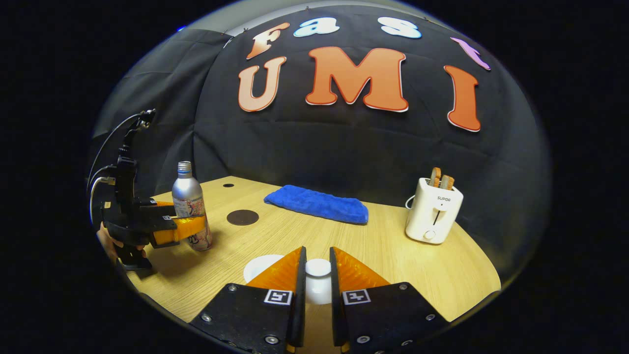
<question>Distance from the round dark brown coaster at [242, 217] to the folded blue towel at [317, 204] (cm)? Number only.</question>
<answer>26.3</answer>
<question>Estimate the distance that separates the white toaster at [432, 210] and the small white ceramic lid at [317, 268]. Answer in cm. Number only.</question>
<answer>34.0</answer>
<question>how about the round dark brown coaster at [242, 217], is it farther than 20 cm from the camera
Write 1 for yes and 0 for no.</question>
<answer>1</answer>
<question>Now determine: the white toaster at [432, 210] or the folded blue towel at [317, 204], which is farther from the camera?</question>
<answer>folded blue towel</answer>
